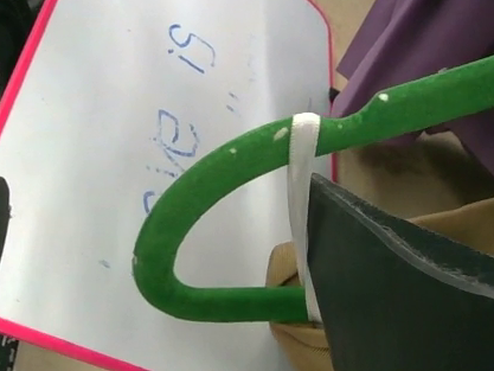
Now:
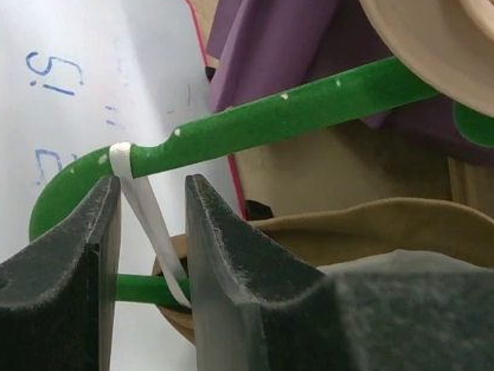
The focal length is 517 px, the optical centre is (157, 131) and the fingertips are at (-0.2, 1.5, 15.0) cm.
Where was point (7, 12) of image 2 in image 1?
out of view
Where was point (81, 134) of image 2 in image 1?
[202, 110]
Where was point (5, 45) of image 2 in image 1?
[154, 11]
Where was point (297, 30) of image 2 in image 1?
[445, 55]
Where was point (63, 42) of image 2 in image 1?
[205, 24]
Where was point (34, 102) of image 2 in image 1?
[168, 68]
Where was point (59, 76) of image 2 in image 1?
[195, 52]
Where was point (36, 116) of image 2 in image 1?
[166, 81]
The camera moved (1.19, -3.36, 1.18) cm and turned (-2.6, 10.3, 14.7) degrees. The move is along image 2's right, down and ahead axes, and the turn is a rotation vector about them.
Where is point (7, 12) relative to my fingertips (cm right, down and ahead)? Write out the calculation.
Same point in image 1: out of view, so can't triangulate
Depth by eye ≈ 36.8 cm
Right of the camera = (x − centre x) × depth ÷ focal length = (7 − 157) × 36.8 ÷ 517 = -10.7 cm
Down from the camera = (y − centre y) × depth ÷ focal length = (12 − 131) × 36.8 ÷ 517 = -8.5 cm
From the fingertips = (right, down, depth) − fingertips = (-10.7, -8.5, 36.8) − (-0.2, 1.5, 15.0) = (-10.5, -10.0, 21.8) cm
Between the fingers? no
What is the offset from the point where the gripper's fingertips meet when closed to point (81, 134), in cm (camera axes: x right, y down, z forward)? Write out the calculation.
Same point in image 1: (202, 110)
Lens distortion: small
Corrected for the turn = (202, 110) rotated by (2.6, -10.3, -14.7) degrees = (100, 88)
Shift in y = 88 − 134 = -46 px
Pixels from centre = 88 − 131 = -43 px
Depth = (focal length × move down − pixels from centre × move ahead) ÷ shift = (517 × (-3.36) − (-43) × 1.18) ÷ (-46) = (-1737.12 − (-50.74)) ÷ (-46) = -1686.38 ÷ (-46) = 36.7 cm
Right of the camera = (x − centre x) × depth ÷ focal length = (81 − 157) × 36.7 ÷ 517 = -5.4 cm
Down from the camera = (y − centre y) × depth ÷ focal length = (134 − 131) × 36.7 ÷ 517 = 0.2 cm
From the fingertips = (right, down, depth) − fingertips = (-5.4, 0.2, 36.7) − (-0.2, 1.5, 15.0) = (-5.2, -1.3, 21.7) cm
Between the fingers? no
